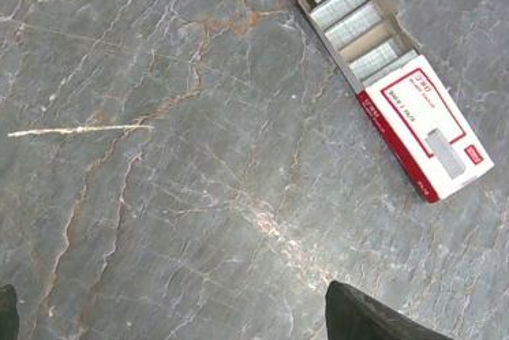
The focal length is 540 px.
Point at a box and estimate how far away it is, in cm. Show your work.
Pixel: (350, 10)
Edges: (357, 95), (422, 55)
Apparent size = √((422 - 357)² + (95 - 55)²) = 76 px
Actual size ≈ 4.1 cm
Depth = focal length · actual size / apparent size = 540 · 4.1 / 76 = 29.1 cm
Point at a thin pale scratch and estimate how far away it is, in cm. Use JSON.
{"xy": [107, 127], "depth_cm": 26.4}
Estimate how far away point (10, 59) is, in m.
0.260
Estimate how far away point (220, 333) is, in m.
0.263
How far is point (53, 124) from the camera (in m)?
0.260
